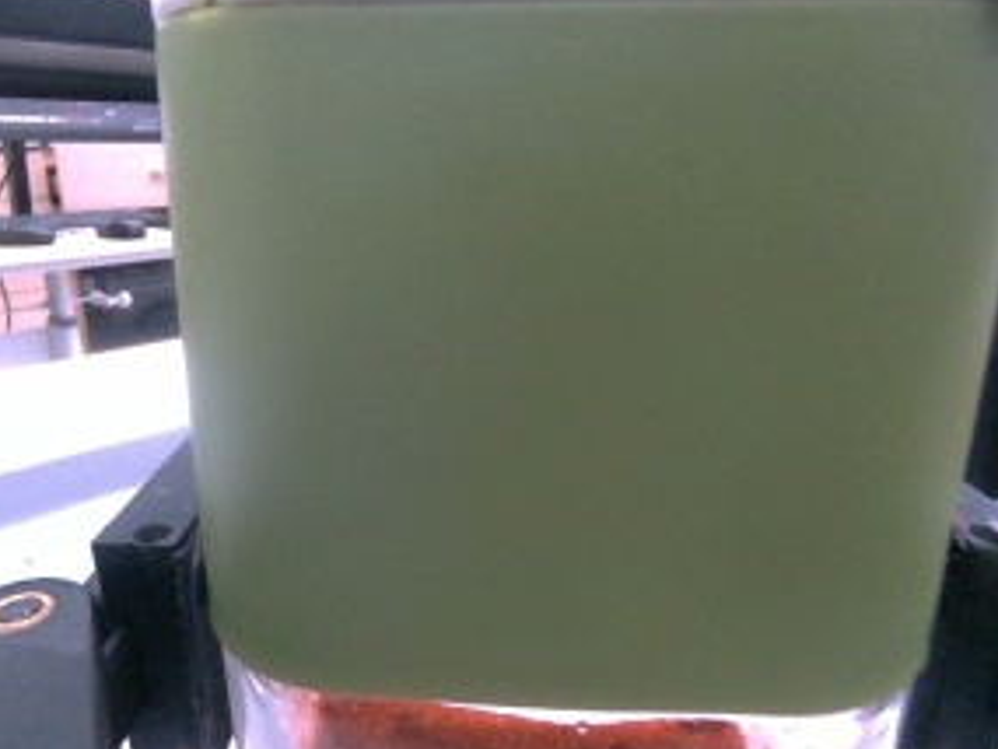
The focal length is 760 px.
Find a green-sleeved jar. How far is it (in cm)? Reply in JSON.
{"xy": [590, 348], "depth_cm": 4.1}
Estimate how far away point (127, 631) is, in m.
0.068
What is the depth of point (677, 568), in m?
0.045
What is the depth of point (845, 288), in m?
0.040
